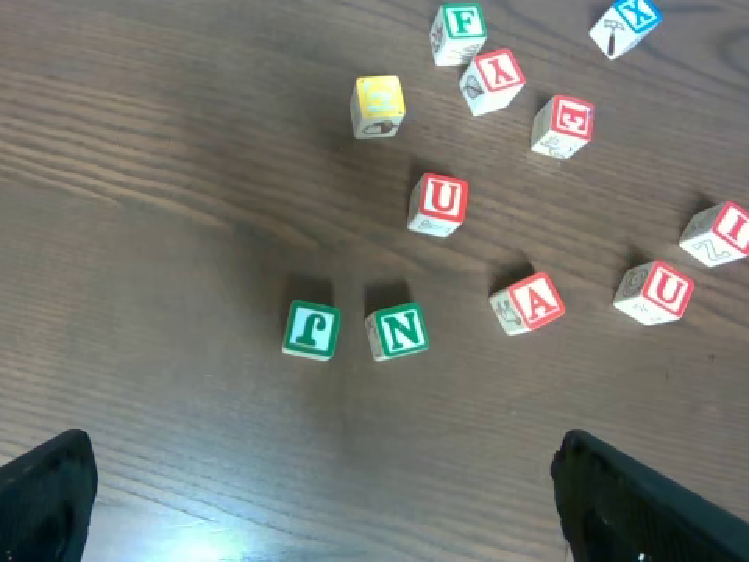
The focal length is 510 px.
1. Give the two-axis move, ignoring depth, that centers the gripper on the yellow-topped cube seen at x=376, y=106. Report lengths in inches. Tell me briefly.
Roughly 1.6 in right and 1.1 in up.
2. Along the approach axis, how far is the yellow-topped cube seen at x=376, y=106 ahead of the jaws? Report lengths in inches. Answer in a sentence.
The yellow-topped cube seen at x=376, y=106 is 11.5 in ahead.
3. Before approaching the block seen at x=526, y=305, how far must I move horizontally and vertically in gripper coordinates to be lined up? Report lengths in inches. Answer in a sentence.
Shift 5.2 in right and 3.2 in down.
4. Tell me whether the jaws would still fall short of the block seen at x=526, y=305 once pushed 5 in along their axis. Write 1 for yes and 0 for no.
1
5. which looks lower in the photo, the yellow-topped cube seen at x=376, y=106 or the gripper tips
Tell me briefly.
In the photo, the gripper tips appear lower than the yellow-topped cube seen at x=376, y=106.
